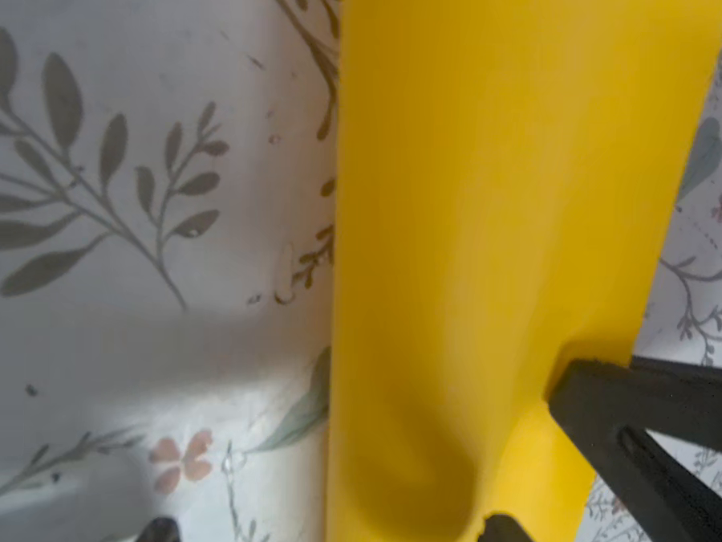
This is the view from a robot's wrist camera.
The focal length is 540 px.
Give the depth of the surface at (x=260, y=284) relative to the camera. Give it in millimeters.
98 millimeters
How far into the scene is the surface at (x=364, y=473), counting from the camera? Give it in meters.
0.107 meters
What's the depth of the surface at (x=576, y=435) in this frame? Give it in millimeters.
134 millimeters
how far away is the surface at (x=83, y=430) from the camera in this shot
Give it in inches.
3.5 inches
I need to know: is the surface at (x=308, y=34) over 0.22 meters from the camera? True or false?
False
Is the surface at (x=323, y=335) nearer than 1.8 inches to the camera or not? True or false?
False
